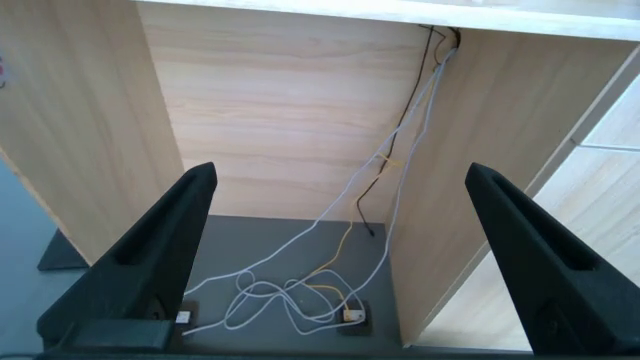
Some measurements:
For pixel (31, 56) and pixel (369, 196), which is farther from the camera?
Pixel (369, 196)
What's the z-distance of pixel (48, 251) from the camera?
112 centimeters
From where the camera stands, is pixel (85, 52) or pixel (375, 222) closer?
Pixel (85, 52)
